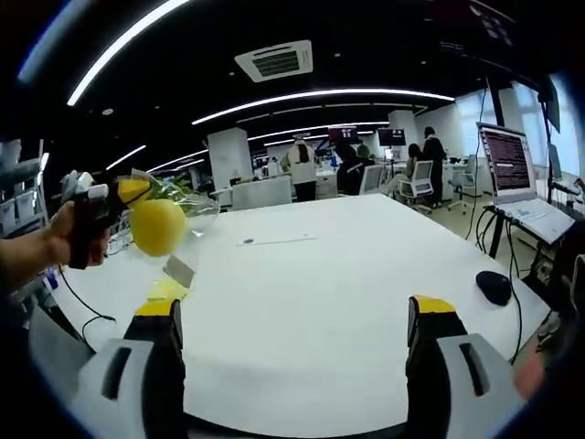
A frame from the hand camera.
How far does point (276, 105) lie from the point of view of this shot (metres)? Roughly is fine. From the viewpoint of this photo, point (276, 105) is 4.37 metres away.
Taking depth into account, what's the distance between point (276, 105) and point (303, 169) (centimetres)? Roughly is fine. distance from point (276, 105) to point (303, 169) is roughly 276 centimetres
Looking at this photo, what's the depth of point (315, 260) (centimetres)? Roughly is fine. The distance between the lens and point (315, 260) is 49 centimetres.
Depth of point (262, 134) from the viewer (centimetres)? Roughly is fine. The camera sees point (262, 134) at a depth of 528 centimetres.
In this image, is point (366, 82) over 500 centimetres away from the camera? No
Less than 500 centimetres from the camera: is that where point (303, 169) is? Yes
